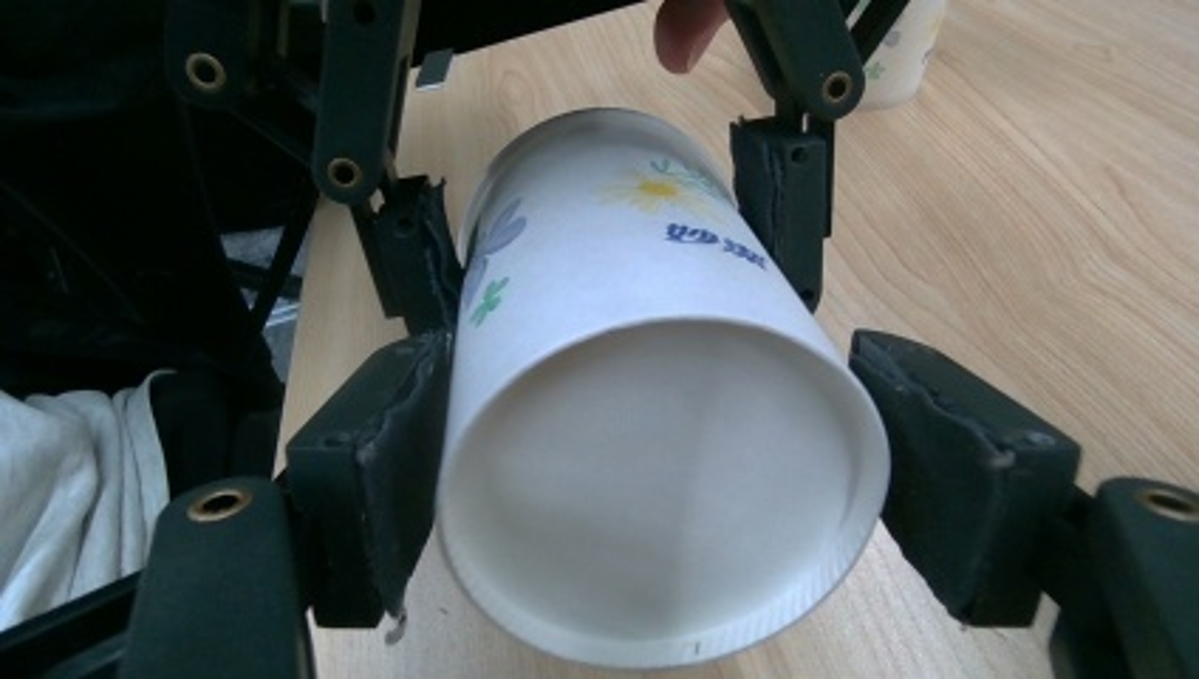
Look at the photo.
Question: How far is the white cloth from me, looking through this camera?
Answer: It's about 219 mm away.

